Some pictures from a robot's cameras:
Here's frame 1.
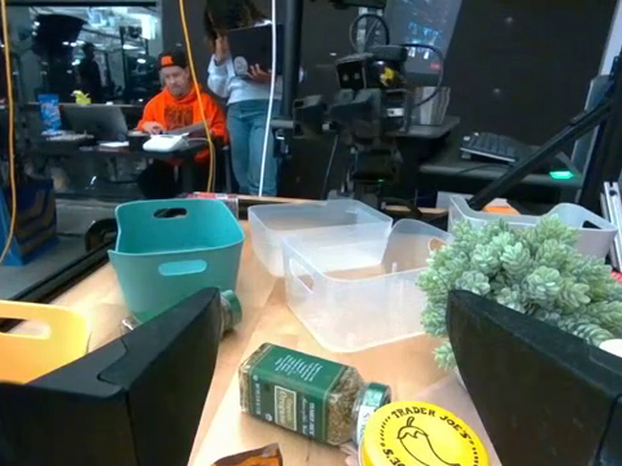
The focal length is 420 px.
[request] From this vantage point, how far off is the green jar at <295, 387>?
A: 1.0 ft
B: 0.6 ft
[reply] A
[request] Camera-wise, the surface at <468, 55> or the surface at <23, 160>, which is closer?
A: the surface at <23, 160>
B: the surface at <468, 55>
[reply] A
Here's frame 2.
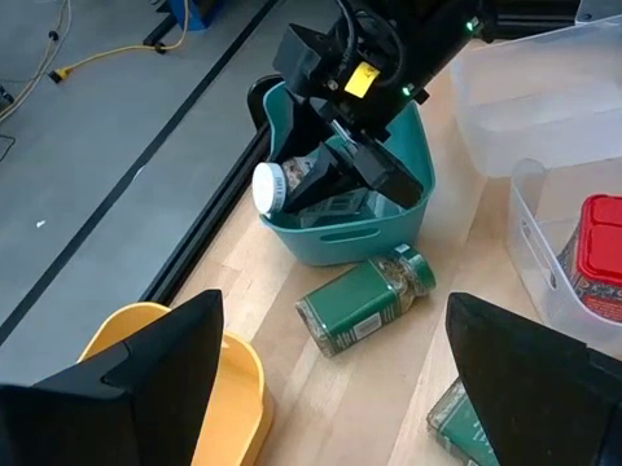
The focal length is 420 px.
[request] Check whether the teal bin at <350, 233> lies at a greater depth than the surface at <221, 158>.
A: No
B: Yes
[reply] A
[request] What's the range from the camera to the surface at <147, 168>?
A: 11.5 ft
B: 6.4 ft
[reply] B
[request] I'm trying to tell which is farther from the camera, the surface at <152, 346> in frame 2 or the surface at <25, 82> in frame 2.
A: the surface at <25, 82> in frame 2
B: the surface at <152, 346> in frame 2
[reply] A
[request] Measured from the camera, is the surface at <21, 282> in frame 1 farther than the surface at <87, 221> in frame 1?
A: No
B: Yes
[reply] A
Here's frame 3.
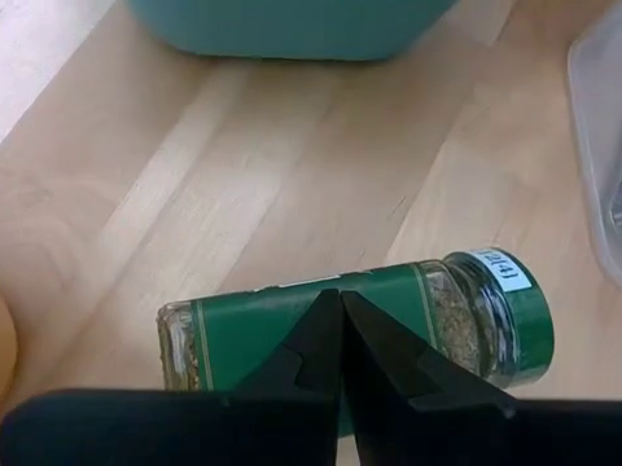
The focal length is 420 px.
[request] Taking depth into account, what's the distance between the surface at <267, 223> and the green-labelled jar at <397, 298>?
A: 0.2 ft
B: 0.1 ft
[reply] A
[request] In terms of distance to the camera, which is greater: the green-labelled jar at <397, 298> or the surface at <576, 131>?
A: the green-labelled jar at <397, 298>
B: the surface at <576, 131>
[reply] B
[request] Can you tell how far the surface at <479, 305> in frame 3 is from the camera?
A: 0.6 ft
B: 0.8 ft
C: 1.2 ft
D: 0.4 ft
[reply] D
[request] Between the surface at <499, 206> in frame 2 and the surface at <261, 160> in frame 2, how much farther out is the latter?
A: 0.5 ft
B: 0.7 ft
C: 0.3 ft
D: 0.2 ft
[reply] C
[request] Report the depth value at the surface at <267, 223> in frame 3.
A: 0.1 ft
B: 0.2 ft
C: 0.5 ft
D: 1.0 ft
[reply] C
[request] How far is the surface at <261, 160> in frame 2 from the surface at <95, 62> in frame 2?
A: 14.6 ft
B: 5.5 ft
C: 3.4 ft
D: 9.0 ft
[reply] D
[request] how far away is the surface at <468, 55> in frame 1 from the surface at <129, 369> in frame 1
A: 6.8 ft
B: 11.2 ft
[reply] B
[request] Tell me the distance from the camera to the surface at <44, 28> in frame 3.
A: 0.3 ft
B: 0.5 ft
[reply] B
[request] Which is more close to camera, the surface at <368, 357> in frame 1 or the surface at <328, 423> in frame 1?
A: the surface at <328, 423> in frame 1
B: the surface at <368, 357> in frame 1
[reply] A
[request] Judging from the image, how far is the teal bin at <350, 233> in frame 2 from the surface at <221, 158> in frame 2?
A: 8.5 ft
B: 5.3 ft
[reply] B
